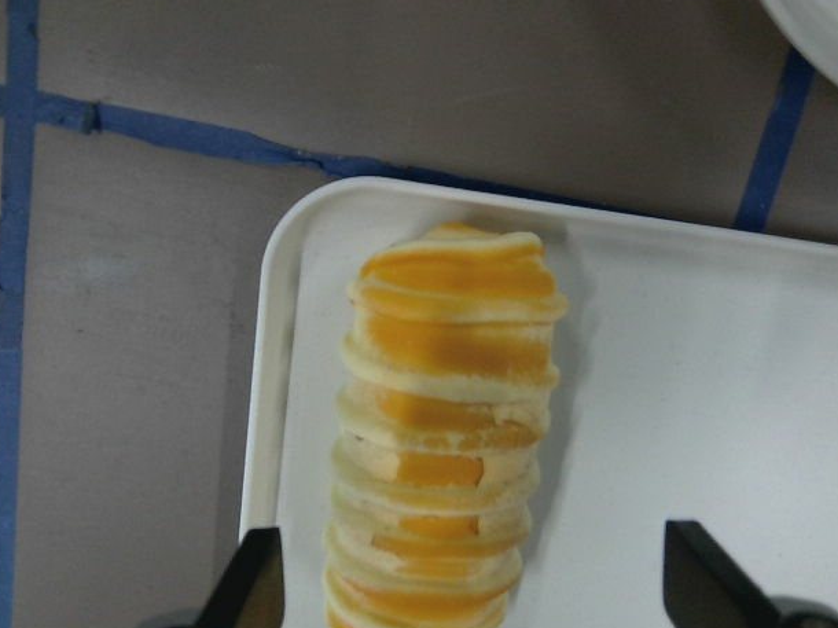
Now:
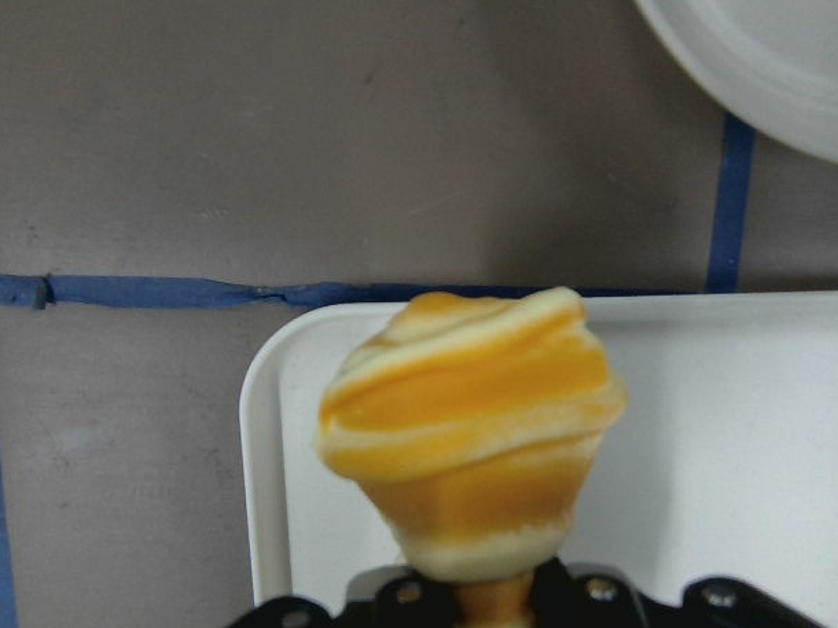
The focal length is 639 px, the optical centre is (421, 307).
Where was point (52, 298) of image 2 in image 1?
[98, 126]
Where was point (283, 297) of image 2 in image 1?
[321, 164]
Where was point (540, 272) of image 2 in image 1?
[574, 183]
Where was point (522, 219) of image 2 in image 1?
[567, 126]
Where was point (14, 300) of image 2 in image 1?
[61, 121]
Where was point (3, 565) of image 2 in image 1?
[13, 379]
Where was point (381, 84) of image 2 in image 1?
out of view
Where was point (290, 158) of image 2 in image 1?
[351, 25]
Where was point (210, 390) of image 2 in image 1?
[236, 244]
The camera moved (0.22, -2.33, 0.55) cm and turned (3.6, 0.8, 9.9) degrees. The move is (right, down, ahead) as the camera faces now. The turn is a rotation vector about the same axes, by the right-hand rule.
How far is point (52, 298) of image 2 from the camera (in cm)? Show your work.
In image 1: (98, 126)
Lens distortion: small
Corrected for the turn = (98, 126) rotated by (-3.6, -0.8, -9.9) degrees = (68, 226)
Shift in y = 226 − 298 = -72 px
Pixels from centre = 226 − 307 = -81 px
Depth = (focal length × move down − pixels from centre × move ahead) / shift = (639 × (-2.33) − (-81) × 0.55) / (-72) = (-1488.87 − (-44.55)) / (-72) = -1444.32 / (-72) = 20.1 cm
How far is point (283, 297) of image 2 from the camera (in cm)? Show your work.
In image 1: (321, 164)
Lens distortion: small
Corrected for the turn = (321, 164) rotated by (-3.6, -0.8, -9.9) degrees = (294, 225)
Shift in y = 225 − 297 = -72 px
Pixels from centre = 225 − 307 = -82 px
Depth = (focal length × move down − pixels from centre × move ahead) / shift = (639 × (-2.33) − (-82) × 0.55) / (-72) = (-1488.87 − (-45.1)) / (-72) = -1443.77 / (-72) = 20.1 cm
